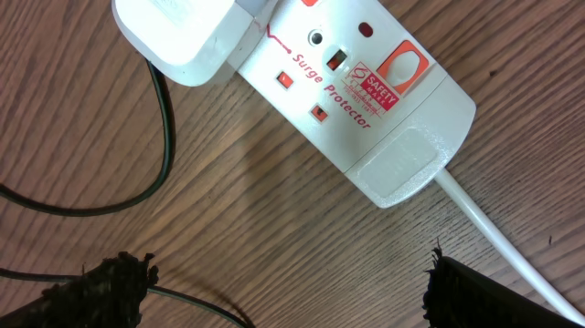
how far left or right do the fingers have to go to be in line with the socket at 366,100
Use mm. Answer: 34 millimeters right
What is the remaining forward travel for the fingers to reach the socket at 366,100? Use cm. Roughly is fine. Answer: About 6 centimeters
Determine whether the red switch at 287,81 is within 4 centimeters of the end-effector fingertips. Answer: No
